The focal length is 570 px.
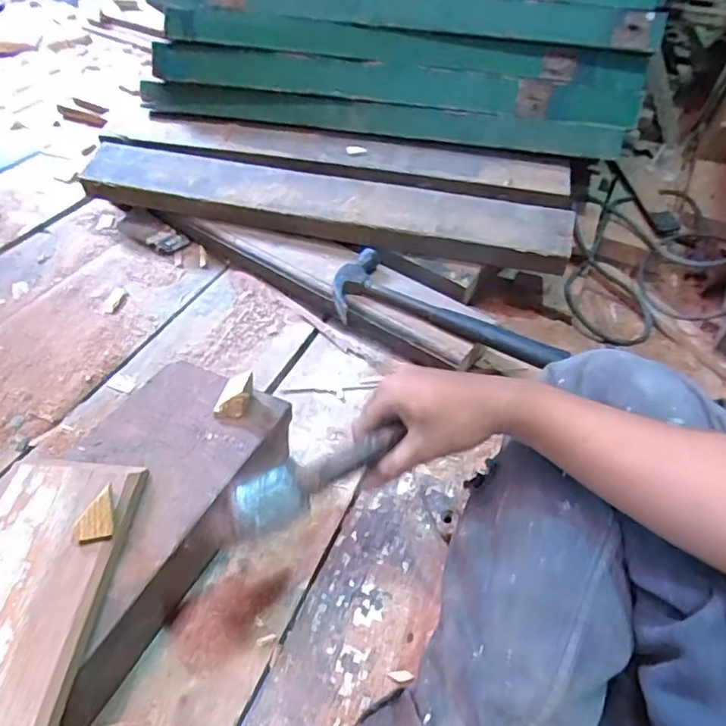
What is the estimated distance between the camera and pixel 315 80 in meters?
0.918

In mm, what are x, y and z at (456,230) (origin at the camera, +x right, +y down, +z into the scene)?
(133, -189, 814)

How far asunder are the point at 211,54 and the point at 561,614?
0.934 meters

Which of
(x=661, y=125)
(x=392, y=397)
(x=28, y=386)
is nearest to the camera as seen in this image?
(x=392, y=397)

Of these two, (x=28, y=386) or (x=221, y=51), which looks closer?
(x=28, y=386)

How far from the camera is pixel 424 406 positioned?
0.417 metres

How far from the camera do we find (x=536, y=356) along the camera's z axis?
701 mm

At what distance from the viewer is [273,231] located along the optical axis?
87.3 centimetres

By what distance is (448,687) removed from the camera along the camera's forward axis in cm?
38.0

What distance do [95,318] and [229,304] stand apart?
18.3 cm

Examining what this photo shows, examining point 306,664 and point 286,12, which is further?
point 286,12

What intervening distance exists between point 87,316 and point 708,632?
77.9 centimetres

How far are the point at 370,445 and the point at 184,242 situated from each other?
636mm

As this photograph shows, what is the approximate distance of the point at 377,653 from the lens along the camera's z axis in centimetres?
49.7

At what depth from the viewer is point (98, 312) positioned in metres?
0.808

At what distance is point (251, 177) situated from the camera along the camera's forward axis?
2.935ft

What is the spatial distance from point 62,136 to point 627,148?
43.81 inches

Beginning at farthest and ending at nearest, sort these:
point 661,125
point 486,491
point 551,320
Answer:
point 661,125 > point 551,320 > point 486,491

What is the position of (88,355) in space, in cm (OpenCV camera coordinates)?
(-35.4, -1.0, 73.9)

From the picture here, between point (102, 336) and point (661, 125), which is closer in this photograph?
point (102, 336)

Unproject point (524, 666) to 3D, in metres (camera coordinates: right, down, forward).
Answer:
(0.102, 0.192, 0.362)

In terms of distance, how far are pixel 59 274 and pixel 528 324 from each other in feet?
2.373

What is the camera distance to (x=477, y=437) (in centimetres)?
40.7
